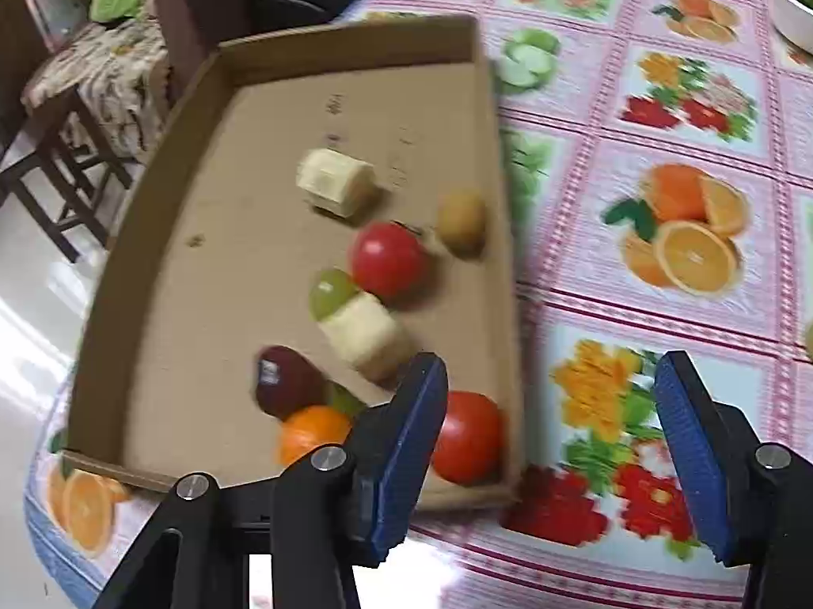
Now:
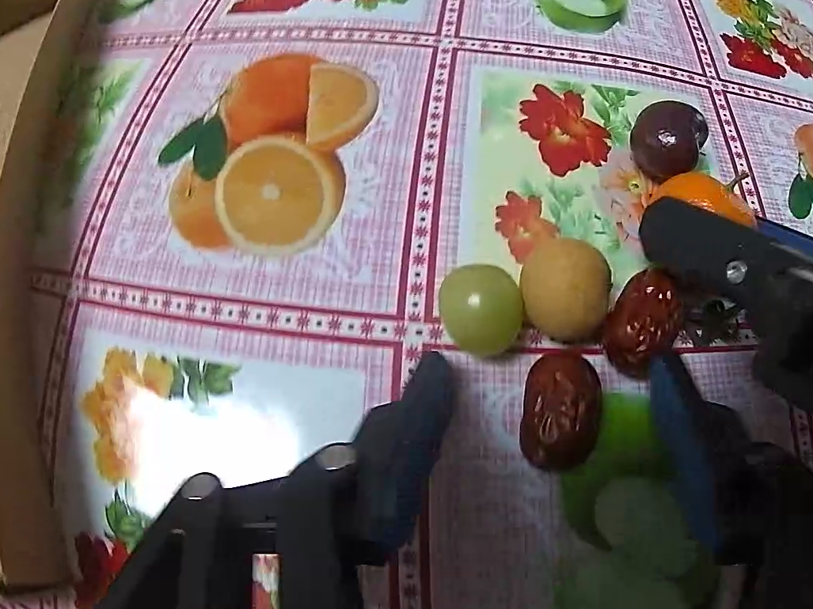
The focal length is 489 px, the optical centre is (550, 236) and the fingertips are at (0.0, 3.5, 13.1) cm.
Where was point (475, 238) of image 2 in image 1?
out of view
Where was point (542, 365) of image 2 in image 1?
out of view
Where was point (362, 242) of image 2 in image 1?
[755, 297]
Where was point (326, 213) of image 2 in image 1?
[732, 276]
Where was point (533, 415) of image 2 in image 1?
out of view
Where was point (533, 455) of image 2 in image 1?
out of view
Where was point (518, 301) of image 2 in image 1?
out of view
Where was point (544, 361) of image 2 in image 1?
out of view
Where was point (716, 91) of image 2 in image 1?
out of view
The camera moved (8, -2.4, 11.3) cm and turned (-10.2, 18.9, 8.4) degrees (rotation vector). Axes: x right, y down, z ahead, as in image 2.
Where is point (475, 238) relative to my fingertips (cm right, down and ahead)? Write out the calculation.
Same point in image 1: out of view, so can't triangulate
Depth by eye: about 14.9 cm
Right of the camera = (x - centre x) * depth / focal length = (475 - 550) * 14.9 / 489 = -2.3 cm
Down from the camera = (y - centre y) * depth / focal length = (238 - 236) * 14.9 / 489 = 0.1 cm
From the fingertips = (right, down, depth) - fingertips = (-2.3, 0.1, 14.9) - (0.0, 3.5, 13.1) = (-2.3, -3.4, 1.8) cm
Would closing now pinch that exact spot? no
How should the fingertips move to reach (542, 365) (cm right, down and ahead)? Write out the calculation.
Same point in image 1: out of view, so can't triangulate
Depth by eye: about 12.0 cm
Right of the camera = (x - centre x) * depth / focal length = (542 - 550) * 12.0 / 489 = -0.2 cm
Down from the camera = (y - centre y) * depth / focal length = (365 - 236) * 12.0 / 489 = 3.2 cm
From the fingertips = (right, down, depth) - fingertips = (-0.2, 3.2, 12.0) - (0.0, 3.5, 13.1) = (-0.2, -0.3, -1.1) cm
Would closing now pinch that exact spot? yes
